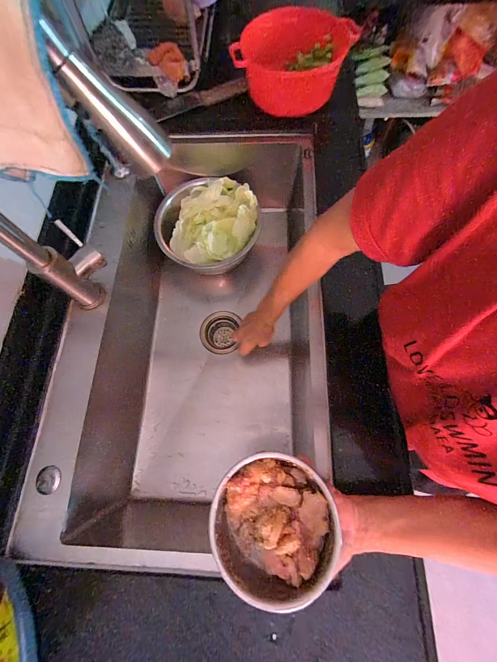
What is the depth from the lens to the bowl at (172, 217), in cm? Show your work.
Edge pixels: (153, 226), (261, 226)
Actual span parallel to the image plane ~ 26.2 cm
Span in pixels = 261 - 153 = 108 px
Focal length ~ 270 px
Distance = focal length * actual span / span in pixels = 270 * 26.2 / 108 = 65.5 cm
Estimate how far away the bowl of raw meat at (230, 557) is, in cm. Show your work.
Edge pixels: (272, 451), (273, 613)
Actual span parallel to the image plane ~ 17.4 cm
Span in pixels = sqrt((273 - 272)**2 + (613 - 451)**2) = 162 px
Distance = focal length * actual span / span in pixels = 270 * 17.4 / 162 = 29.0 cm
